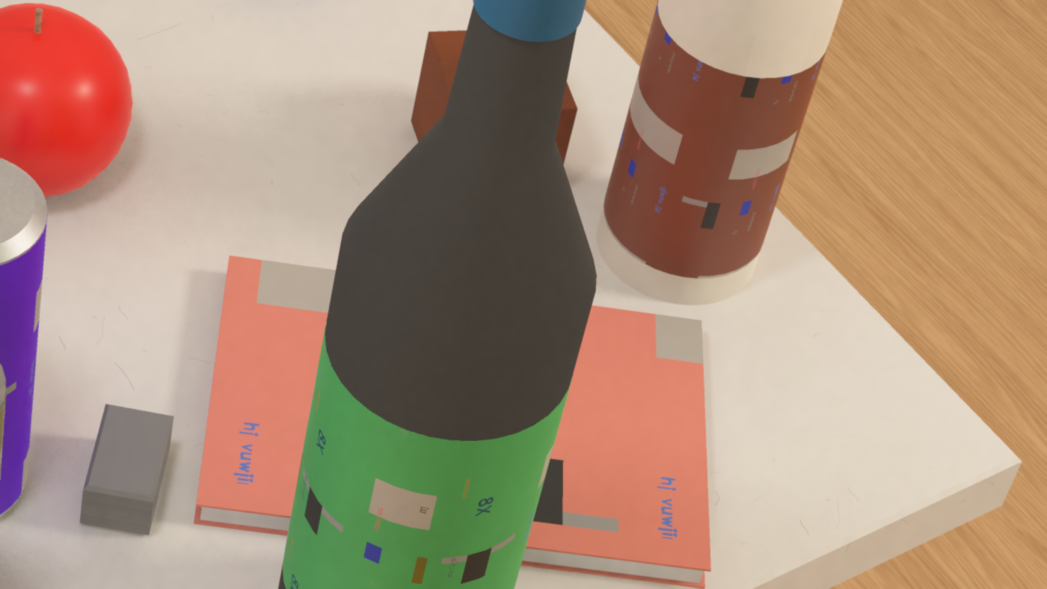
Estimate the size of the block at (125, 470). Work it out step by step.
Actual span ≈ 4.3 cm
Edges: (112, 528), (140, 410)
Span in the image = √((140 − 112)² + (528 − 410)²) = 121 px
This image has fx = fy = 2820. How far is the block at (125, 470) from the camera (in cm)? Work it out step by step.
Distance from the camera = focal length × actual span ÷ span in the image = 2820 × 4.3 ÷ 121 = 100.2 cm
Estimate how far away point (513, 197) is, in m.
0.781
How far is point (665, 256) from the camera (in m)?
1.080
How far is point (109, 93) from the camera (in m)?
1.044
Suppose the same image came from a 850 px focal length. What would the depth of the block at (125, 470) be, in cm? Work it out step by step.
Distance from the camera = focal length × actual span ÷ span in the image = 850 × 4.3 ÷ 121 = 30.2 cm
